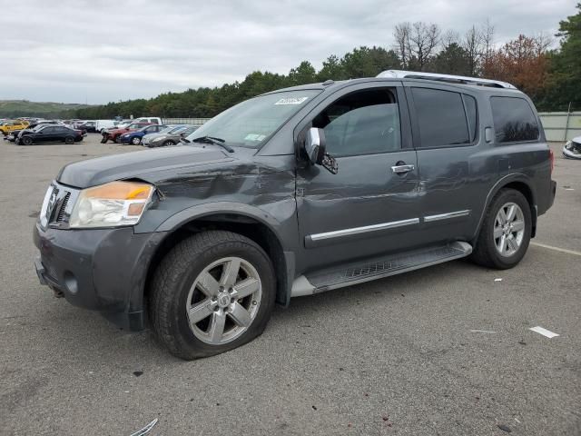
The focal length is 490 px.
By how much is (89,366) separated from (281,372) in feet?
3.98

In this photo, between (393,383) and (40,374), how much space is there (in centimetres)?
212

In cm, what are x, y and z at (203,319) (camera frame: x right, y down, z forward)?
(-57, 66, 324)

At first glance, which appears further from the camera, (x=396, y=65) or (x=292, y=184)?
(x=396, y=65)

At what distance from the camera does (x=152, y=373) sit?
3021 millimetres

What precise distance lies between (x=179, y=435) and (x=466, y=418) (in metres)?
1.46

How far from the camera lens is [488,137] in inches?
187

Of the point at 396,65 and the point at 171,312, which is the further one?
the point at 396,65

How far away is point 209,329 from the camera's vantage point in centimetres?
319

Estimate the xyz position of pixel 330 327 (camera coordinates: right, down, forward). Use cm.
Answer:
(30, 81, 366)

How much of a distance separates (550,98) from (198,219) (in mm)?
53722

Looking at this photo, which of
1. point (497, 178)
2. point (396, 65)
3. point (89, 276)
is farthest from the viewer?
point (396, 65)

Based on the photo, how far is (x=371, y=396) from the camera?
2.75 m

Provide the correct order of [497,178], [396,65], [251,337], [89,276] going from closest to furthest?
[89,276]
[251,337]
[497,178]
[396,65]

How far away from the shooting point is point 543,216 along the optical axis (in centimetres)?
778

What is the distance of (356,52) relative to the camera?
77938 mm

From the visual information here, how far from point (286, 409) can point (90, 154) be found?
25154 millimetres

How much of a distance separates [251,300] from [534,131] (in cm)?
375

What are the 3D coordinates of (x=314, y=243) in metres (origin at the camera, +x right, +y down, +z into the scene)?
(0.17, 0.19, 3.57)

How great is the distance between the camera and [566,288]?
14.7 feet

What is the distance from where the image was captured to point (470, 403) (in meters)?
2.67

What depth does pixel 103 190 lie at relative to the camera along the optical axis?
2.95 metres

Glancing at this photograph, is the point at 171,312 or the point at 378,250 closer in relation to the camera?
the point at 171,312
